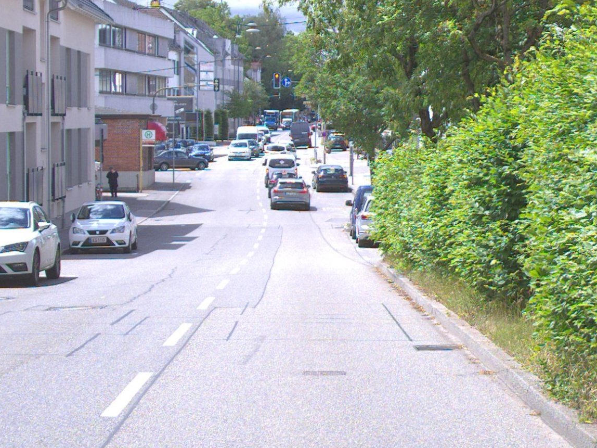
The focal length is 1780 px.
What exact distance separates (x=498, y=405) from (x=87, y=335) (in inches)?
282

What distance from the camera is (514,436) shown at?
37.7ft

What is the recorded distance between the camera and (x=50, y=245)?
101ft

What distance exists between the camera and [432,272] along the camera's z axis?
29.8 metres

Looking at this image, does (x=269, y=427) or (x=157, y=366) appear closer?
(x=269, y=427)

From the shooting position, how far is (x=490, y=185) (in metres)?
19.3

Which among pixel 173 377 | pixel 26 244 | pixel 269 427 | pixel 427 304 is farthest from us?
pixel 26 244

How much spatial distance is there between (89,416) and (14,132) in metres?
37.7

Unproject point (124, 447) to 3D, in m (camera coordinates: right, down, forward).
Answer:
(-1.07, 1.37, 11.03)

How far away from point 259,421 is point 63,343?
6.53m

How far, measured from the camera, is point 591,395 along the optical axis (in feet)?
38.2

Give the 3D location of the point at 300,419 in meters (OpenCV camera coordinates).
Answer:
(0.02, 1.35, 12.40)

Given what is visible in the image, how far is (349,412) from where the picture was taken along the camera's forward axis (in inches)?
502

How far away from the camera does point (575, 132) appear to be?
1135cm

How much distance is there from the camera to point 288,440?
11.3 metres

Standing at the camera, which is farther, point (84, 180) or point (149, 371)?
point (84, 180)

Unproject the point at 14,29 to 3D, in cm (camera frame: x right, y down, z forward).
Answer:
(-783, -533, 4936)

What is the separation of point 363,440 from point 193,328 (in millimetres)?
9169

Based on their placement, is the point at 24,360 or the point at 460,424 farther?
the point at 24,360

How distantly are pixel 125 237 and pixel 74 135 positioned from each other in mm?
14877

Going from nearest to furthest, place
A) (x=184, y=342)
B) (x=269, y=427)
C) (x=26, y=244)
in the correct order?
(x=269, y=427)
(x=184, y=342)
(x=26, y=244)

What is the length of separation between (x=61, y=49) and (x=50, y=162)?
4168 mm

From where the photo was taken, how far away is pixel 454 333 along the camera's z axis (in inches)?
779
